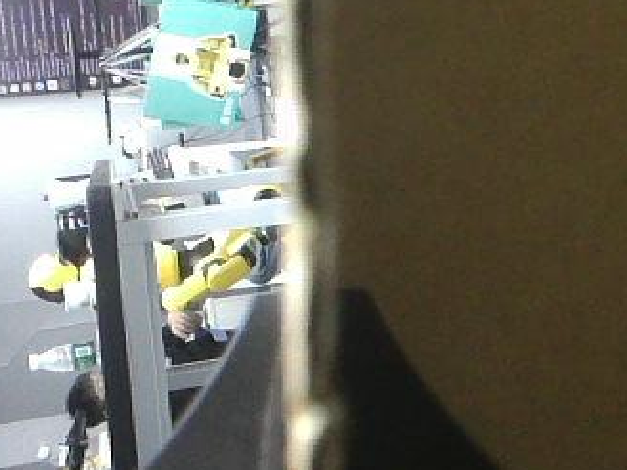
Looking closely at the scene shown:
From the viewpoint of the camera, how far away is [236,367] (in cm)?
9.8

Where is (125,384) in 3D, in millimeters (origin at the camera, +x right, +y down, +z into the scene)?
(-354, 279, 1832)

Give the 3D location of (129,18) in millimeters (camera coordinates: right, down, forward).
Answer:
(-1124, -1318, 5632)

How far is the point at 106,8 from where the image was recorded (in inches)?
220.01

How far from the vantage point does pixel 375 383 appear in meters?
0.094

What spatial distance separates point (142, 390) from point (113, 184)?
1.322 feet

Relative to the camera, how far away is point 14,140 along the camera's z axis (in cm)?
568.3

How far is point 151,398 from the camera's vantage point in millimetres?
1916

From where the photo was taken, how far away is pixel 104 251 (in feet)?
5.853

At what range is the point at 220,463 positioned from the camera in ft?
0.268

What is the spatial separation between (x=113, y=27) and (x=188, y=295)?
2793 mm

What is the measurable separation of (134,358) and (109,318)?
0.097 metres

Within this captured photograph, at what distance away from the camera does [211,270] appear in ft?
11.043

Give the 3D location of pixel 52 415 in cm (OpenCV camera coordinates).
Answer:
(-162.8, 111.3, 611.2)

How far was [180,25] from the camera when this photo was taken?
3.171m
